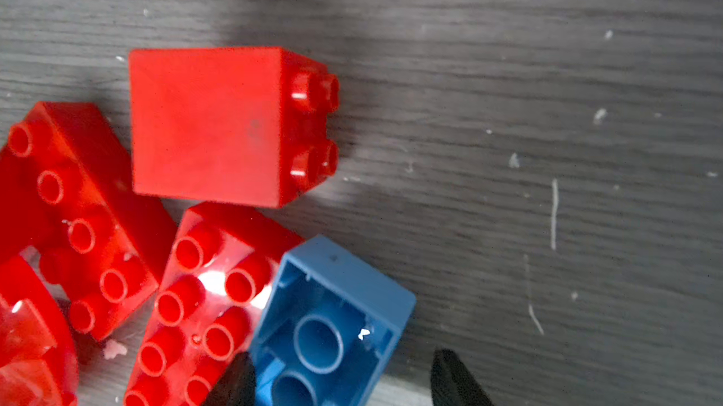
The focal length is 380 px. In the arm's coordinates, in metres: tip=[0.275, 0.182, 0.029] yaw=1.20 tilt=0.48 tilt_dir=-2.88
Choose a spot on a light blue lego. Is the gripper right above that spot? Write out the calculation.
Light blue lego: at (334, 320)
Going straight down, the gripper lands at: (355, 368)
Error right in the image ≈ -0.004 m
Error up in the image ≈ 0.015 m
Image right, in the arm's axes = (cos(yaw), sin(yaw)) = (cos(1.20), sin(1.20)) = (0.362, 0.932)
Image up, in the arm's axes = (-sin(yaw), cos(yaw)) = (-0.932, 0.362)
Move = error right × image right + error up × image up = -0.004 × (0.362, 0.932) + 0.015 × (-0.932, 0.362) = (-0.015, 0.002) m
New position = tip + move = (0.275, 0.182) + (-0.015, 0.002) = (0.260, 0.184) m
Distance to move = √((-0.015)² + 0.002²) = 0.015 m
Lined up (within 0.02 m)? 0.015 < 0.02, so yes
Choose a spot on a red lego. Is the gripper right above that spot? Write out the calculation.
Red lego: at (229, 109)
Going straight down, the gripper lands at: (355, 368)
Error right in the image ≈ -0.022 m
Error up in the image ≈ 0.060 m
Image right, in the arm's axes = (cos(yaw), sin(yaw)) = (cos(1.20), sin(1.20)) = (0.362, 0.932)
Image up, in the arm's axes = (-sin(yaw), cos(yaw)) = (-0.932, 0.362)
Move = error right × image right + error up × image up = -0.022 × (0.362, 0.932) + 0.060 × (-0.932, 0.362) = (-0.064, 0.001) m
New position = tip + move = (0.275, 0.182) + (-0.064, 0.001) = (0.211, 0.183) m
Distance to move = √((-0.064)² + 0.001²) = 0.064 m
Lined up (within 0.02 m)? 0.064 ≥ 0.02, so no
